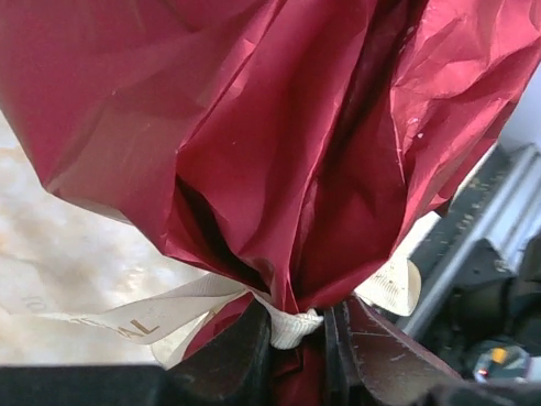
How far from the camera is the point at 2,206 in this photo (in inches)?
11.74

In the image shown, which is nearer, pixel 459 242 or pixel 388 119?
pixel 388 119

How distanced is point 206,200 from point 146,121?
21mm

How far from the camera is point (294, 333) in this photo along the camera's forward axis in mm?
105

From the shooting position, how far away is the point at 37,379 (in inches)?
1.36

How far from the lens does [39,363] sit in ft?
0.92

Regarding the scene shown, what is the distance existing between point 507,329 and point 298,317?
0.35 m

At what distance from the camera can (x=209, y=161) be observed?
0.321 ft

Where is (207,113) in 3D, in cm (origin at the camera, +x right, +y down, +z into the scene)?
(-1.2, -1.7, 9.4)

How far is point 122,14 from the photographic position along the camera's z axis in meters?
0.11

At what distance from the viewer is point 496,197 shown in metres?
0.56

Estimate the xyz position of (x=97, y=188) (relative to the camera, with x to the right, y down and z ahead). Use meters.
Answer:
(-0.039, -0.003, 0.112)

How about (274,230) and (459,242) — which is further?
(459,242)

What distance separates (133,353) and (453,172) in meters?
0.26

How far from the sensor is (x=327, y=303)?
0.350 feet

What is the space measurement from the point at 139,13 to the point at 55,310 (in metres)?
0.24

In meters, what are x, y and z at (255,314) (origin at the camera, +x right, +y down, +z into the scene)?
(-0.003, 0.026, 0.110)

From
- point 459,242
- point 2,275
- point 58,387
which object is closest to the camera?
point 58,387

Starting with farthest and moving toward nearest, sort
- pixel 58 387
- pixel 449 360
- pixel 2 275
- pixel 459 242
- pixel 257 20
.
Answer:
pixel 459 242, pixel 449 360, pixel 2 275, pixel 257 20, pixel 58 387

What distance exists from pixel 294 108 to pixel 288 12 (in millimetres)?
18

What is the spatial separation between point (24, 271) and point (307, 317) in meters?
0.24

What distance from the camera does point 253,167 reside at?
0.323ft

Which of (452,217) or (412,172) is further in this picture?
(452,217)
